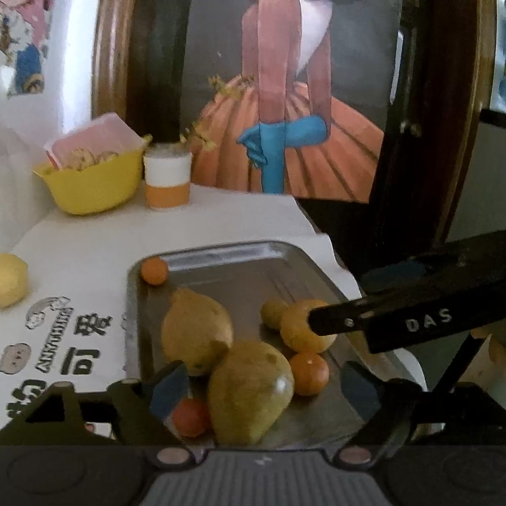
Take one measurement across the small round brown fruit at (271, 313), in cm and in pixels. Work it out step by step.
True span ≈ 2.7 cm
Edge pixels: (267, 326), (278, 298)
Span in pixels = √((278 − 267)² + (326 − 298)²) = 30 px
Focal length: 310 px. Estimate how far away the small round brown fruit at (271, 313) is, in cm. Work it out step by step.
Depth = focal length × true span / span in pixels = 310 × 2.7 / 30 = 27.9 cm
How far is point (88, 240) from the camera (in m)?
0.39
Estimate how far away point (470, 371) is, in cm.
70.2
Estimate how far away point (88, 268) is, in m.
0.33
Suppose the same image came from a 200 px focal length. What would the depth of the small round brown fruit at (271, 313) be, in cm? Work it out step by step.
Depth = focal length × true span / span in pixels = 200 × 2.7 / 30 = 18.0 cm
